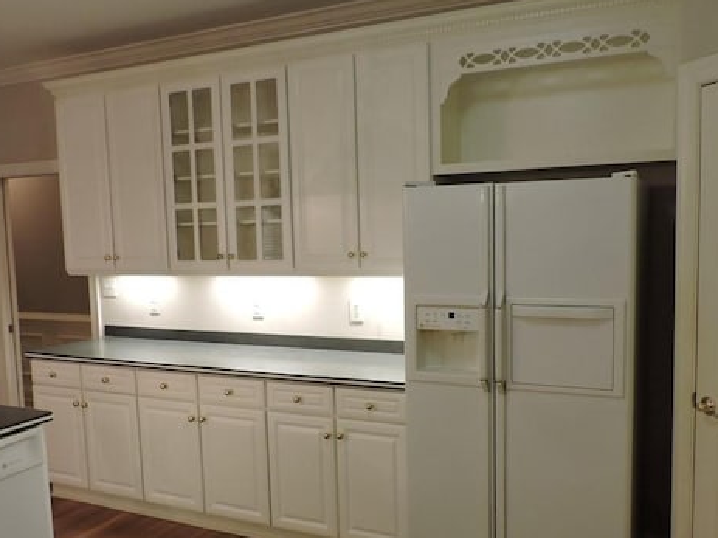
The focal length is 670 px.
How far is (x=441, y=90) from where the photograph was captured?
296 cm

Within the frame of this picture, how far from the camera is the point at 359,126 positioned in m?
3.10

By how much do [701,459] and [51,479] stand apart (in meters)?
3.35

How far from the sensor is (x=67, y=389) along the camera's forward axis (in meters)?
3.64

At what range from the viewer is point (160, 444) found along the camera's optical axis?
341cm

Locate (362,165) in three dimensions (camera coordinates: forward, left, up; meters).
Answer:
(3.11, -0.01, 0.47)

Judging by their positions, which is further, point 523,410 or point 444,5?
point 444,5

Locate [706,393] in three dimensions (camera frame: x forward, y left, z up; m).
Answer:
(2.32, -1.20, -0.43)

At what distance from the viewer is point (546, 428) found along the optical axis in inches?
98.1

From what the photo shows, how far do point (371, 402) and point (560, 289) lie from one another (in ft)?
3.13

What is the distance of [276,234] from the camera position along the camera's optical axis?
11.1ft

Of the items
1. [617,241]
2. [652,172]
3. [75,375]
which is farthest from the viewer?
[75,375]

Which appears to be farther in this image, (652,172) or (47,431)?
(47,431)

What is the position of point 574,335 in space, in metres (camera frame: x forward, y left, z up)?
(2.44, -0.78, -0.24)

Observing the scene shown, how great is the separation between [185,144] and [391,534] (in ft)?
7.28

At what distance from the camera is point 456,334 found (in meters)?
2.70

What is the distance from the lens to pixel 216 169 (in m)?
3.50

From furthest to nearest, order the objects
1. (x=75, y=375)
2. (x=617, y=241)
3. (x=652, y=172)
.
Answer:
(x=75, y=375), (x=652, y=172), (x=617, y=241)

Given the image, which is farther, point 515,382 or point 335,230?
point 335,230

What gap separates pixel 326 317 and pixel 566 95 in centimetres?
160

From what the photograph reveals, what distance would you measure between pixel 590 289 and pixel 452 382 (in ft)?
2.07

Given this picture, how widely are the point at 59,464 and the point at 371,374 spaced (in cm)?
200

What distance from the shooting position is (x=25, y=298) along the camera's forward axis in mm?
6390
